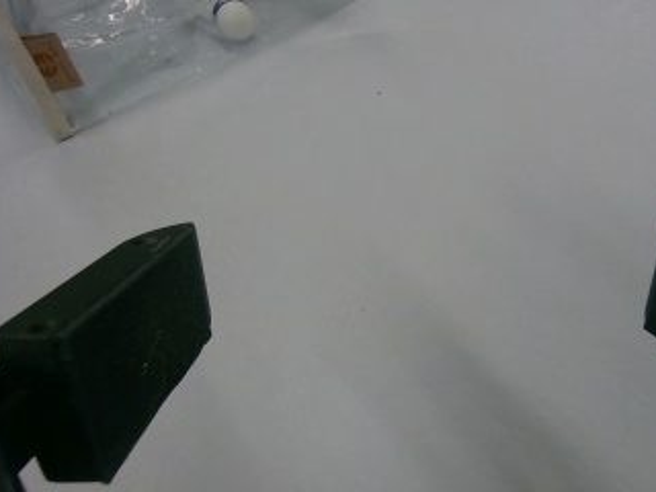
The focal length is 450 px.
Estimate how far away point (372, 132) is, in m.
0.247
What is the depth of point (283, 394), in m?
0.162
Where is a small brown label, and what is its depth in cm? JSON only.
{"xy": [52, 64], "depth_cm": 25.6}
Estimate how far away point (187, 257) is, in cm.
8.2
